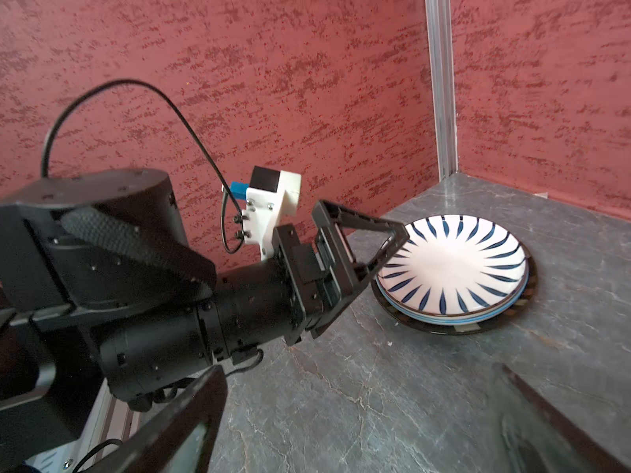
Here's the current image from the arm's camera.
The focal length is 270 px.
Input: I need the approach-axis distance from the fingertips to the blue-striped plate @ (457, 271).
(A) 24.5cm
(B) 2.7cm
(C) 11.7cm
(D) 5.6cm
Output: (A) 24.5cm
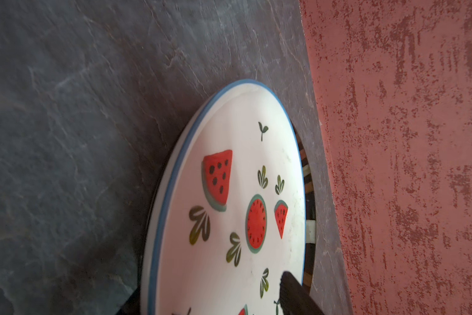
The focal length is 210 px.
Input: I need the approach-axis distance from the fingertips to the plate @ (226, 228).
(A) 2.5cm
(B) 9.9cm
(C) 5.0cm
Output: (C) 5.0cm
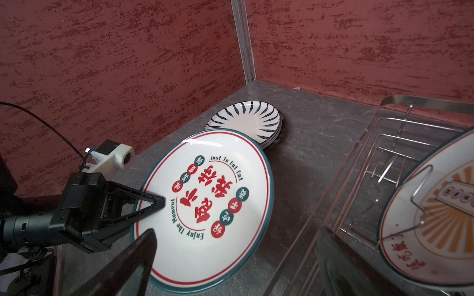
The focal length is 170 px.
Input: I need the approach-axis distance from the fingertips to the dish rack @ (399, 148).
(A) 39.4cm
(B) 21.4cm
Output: (B) 21.4cm
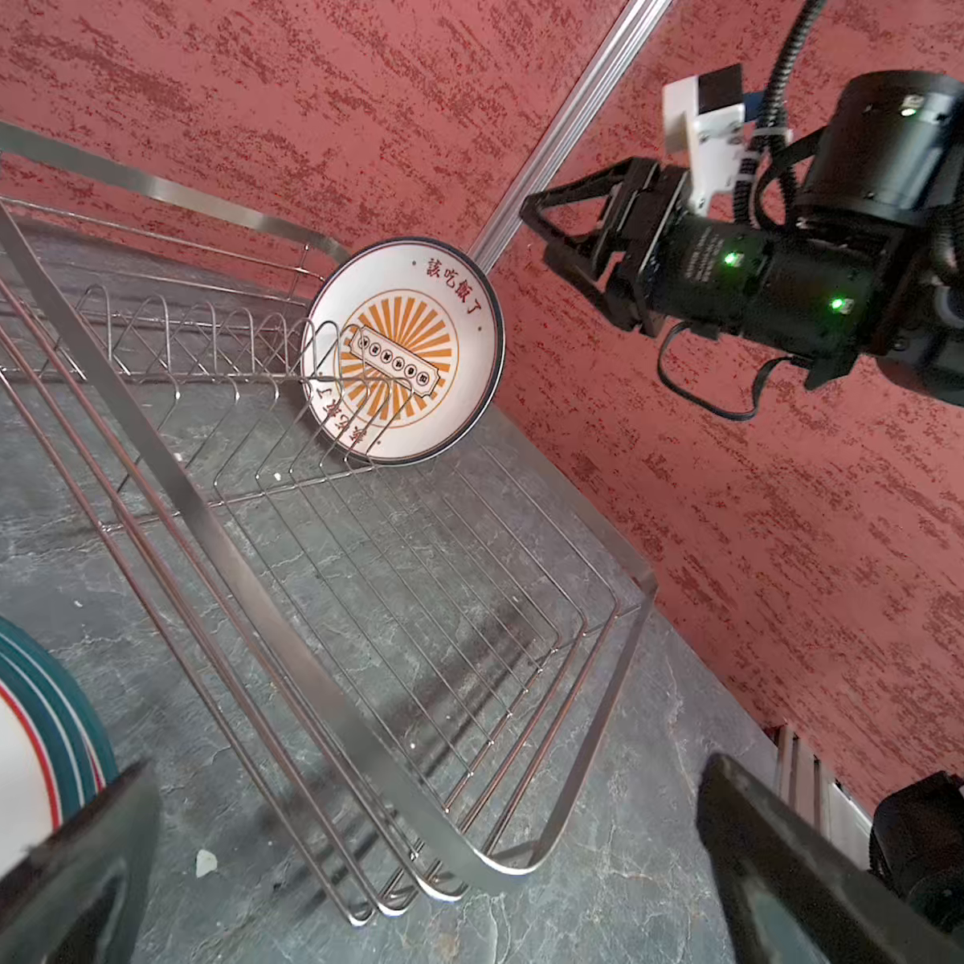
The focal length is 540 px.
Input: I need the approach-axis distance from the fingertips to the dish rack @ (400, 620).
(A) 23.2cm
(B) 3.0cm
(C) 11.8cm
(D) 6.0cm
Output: (A) 23.2cm
